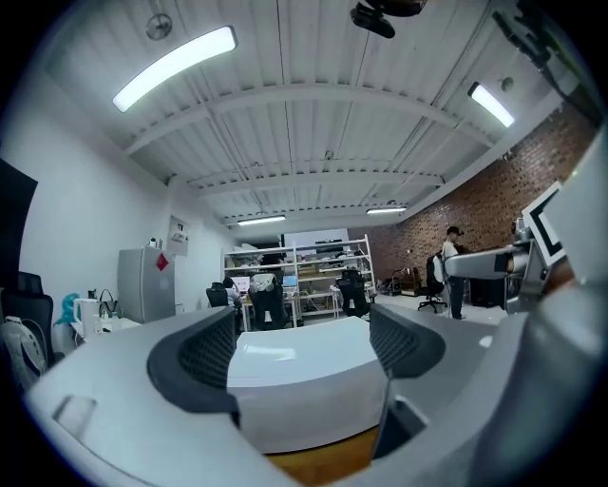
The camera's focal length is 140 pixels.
**From where the camera stands, is the point at x=409, y=168 or the point at x=372, y=126 closer?**
the point at x=372, y=126

**From where the camera stands, is the point at x=276, y=177 or the point at x=256, y=229 closer?**
the point at x=276, y=177

**From where the camera stands, is the point at x=376, y=129 or the point at x=352, y=224 closer?**
the point at x=376, y=129

**Let me know the depth of the point at x=346, y=143. In m, please.**
2.10 m

